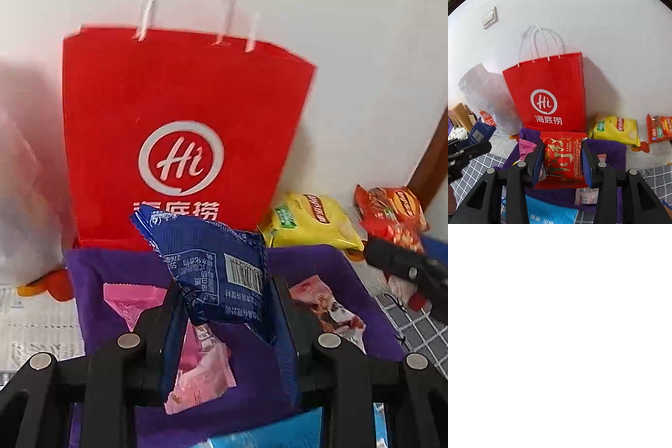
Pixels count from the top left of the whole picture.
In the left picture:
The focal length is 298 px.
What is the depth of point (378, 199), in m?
0.534
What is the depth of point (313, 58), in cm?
36.0
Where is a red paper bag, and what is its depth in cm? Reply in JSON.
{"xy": [179, 110], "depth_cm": 25.3}
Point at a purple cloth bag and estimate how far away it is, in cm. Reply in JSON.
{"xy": [335, 265], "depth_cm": 39.9}
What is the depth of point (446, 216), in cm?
56.0
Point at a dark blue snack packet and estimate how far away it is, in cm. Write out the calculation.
Location: (213, 265)
Endpoints: (191, 320), (217, 222)
Size in pixels = √((217 − 191)² + (320 − 222)²) = 101 px
Actual size ≈ 3.8 cm
Distance = focal length × actual size / size in pixels = 298 × 3.8 / 101 = 11.2 cm
